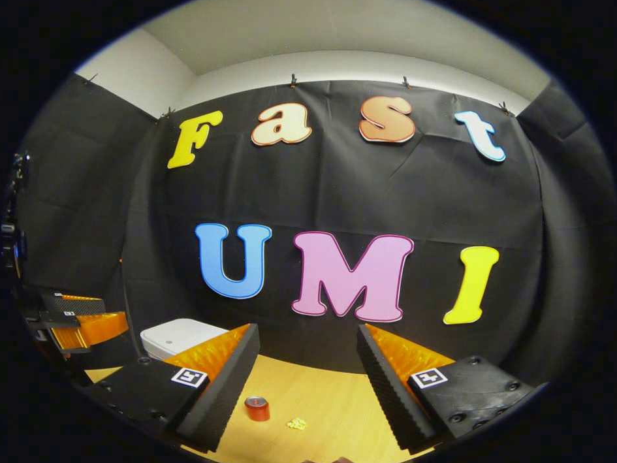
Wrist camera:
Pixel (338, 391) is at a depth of 50.1 cm.
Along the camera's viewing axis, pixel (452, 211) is 51.5 cm out.
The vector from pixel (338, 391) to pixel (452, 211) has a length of 76.9 cm.
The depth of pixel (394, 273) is 55.8 cm.
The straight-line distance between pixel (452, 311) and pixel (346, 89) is 102.2 cm.
